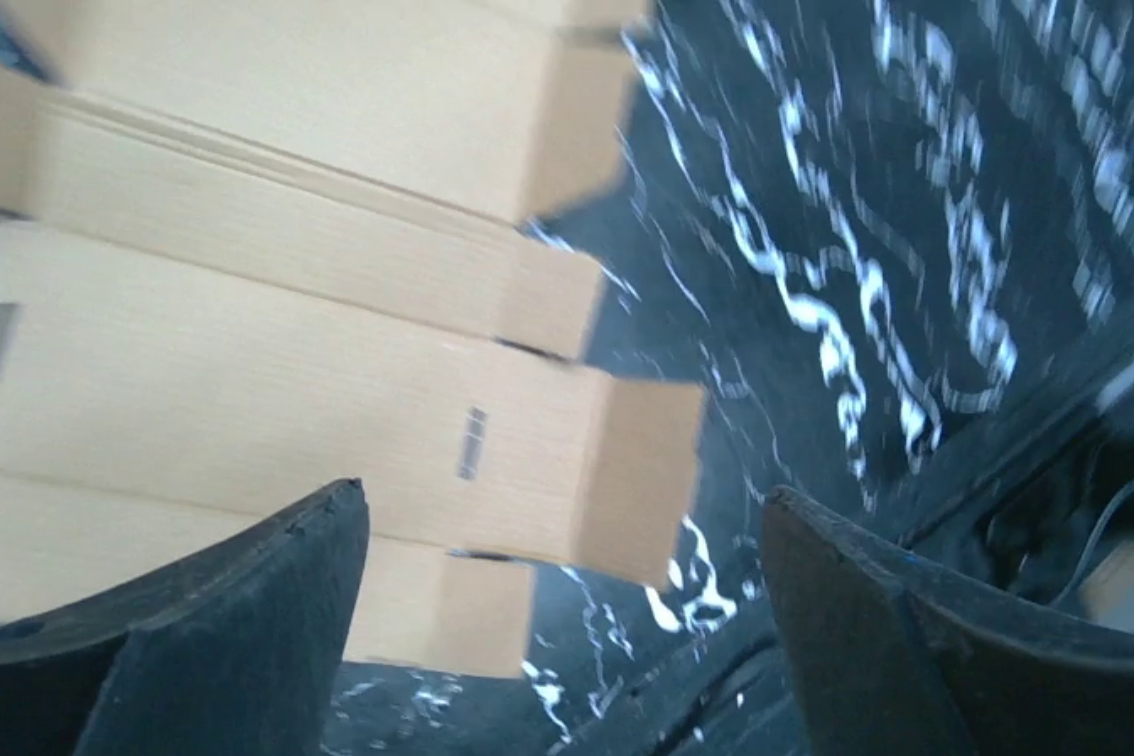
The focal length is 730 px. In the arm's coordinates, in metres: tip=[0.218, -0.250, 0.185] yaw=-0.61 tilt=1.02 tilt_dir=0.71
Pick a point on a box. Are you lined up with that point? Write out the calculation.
Box: pixel (434, 97)
Where the gripper would land if lowered vertically: (419, 490)
Offset right in the image ≈ 0.001 m
Offset up in the image ≈ 0.164 m
Image right, in the arm's axes = (cos(yaw), sin(yaw)) = (cos(-0.61), sin(-0.61)) = (0.820, -0.573)
Image up, in the arm's axes = (-sin(yaw), cos(yaw)) = (0.573, 0.820)
Move = offset right · image right + offset up · image up = 0.001 · (0.820, -0.573) + 0.164 · (0.573, 0.820) = (0.095, 0.134) m
Target = tip + move = (0.218, -0.250) + (0.095, 0.134) = (0.313, -0.116) m
Distance to move = √(0.095² + 0.134²) = 0.164 m
Lined up (within 0.02 m)? 0.164 ≥ 0.02, so no
